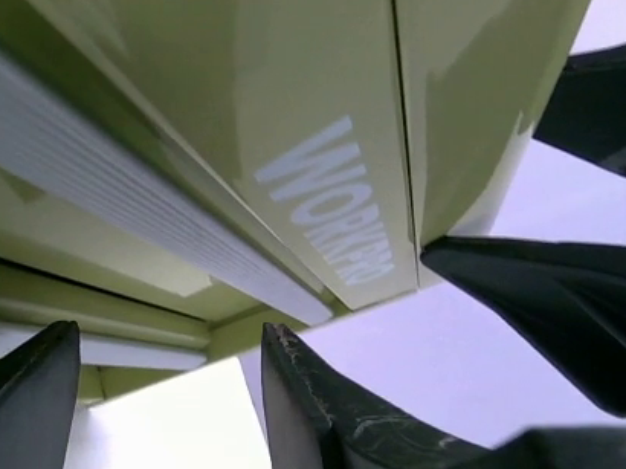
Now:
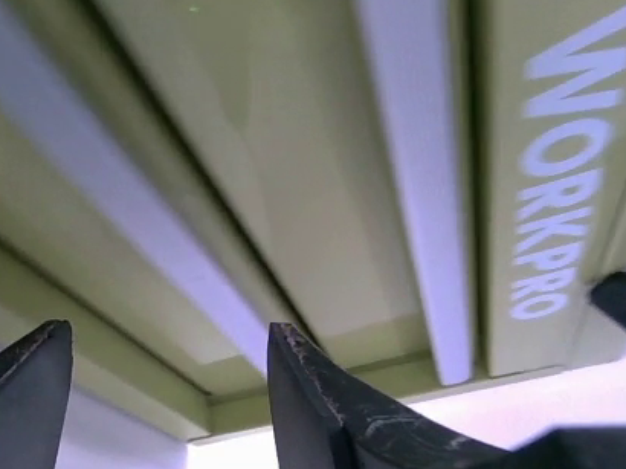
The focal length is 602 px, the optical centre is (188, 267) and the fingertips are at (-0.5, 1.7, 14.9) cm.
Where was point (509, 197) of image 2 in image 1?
[296, 238]
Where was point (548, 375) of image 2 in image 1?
[405, 297]
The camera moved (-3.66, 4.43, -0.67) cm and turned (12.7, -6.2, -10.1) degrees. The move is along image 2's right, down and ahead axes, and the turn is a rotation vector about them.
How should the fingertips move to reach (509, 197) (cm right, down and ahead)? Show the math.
In image 1: (296, 238)
Lens distortion: small
With the camera's turn undone = (296, 238) rotated by (-12.7, 6.2, 10.1) degrees = (359, 399)
Parallax in y = 399 − 197 = 202 px
Pixels from centre = 399 − 267 = 132 px
Depth = (focal length × move down − pixels from centre × move ahead) ÷ parallax = (602 × 4.43 − 132 × (-0.67)) ÷ 202 = (2666.86 − (-88.44)) ÷ 202 = 2755.3 ÷ 202 = 13.6 cm
Right of the camera = (x − centre x) × depth ÷ focal length = (509 − 188) × 13.6 ÷ 602 = 7.3 cm
Down from the camera = (y − centre y) × depth ÷ focal length = (197 − 267) × 13.6 ÷ 602 = -1.6 cm
From the fingertips = (right, down, depth) − fingertips = (7.3, -1.6, 13.6) − (-0.5, 1.7, 14.9) = (7.8, -3.3, -1.3) cm
Is that point where the fingertips would close? no
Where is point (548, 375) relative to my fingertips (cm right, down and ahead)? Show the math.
In image 1: (405, 297)
Lens distortion: small
With the camera's turn undone = (405, 297) rotated by (-12.7, 6.2, 10.1) degrees = (472, 487)
Parallax in y = 487 − 375 = 112 px
Pixels from centre = 487 − 267 = 220 px
Depth = (focal length × move down − pixels from centre × move ahead) ÷ parallax = (602 × 4.43 − 220 × (-0.67)) ÷ 112 = (2666.86 − (-147.4)) ÷ 112 = 2814.26 ÷ 112 = 25.1 cm
Right of the camera ≈ 15.2 cm
Down from the camera ≈ 4.6 cm
From the fingertips = (right, down, depth) − fingertips = (15.2, 4.6, 25.1) − (-0.5, 1.7, 14.9) = (15.7, 2.9, 10.2) cm
Is that point where the fingertips would close? no
